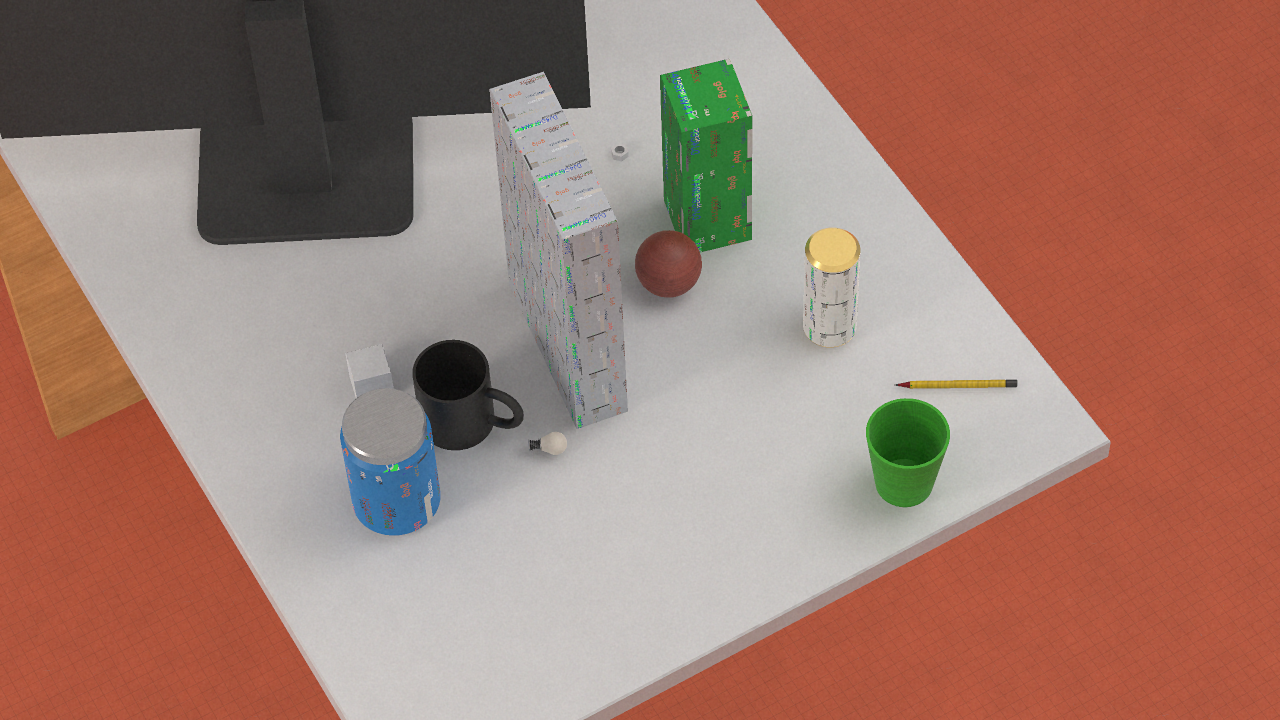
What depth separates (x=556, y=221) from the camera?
2908 mm

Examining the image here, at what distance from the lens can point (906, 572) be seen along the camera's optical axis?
3904mm

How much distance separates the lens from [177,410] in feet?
10.419

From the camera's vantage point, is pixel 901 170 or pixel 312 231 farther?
pixel 901 170

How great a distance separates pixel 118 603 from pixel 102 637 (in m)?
0.049

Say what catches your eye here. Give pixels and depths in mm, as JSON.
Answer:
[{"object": "mug", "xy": [459, 395], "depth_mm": 3172}, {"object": "cup", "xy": [906, 449], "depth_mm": 3107}]

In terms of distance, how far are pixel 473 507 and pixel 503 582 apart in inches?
3.51

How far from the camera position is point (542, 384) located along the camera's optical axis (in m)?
3.182

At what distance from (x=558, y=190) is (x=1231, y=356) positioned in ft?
4.627

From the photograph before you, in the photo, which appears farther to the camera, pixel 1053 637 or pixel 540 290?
pixel 1053 637

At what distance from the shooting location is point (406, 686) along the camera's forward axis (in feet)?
9.826

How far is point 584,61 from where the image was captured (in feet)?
10.505

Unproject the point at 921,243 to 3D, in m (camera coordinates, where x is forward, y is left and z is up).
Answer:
(3.267, -0.283, 0.117)

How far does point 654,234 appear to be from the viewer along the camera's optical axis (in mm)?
3210

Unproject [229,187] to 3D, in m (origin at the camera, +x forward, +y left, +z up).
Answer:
(3.318, 0.419, 0.176)

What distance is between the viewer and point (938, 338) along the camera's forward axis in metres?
3.201

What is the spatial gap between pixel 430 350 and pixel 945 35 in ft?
4.822
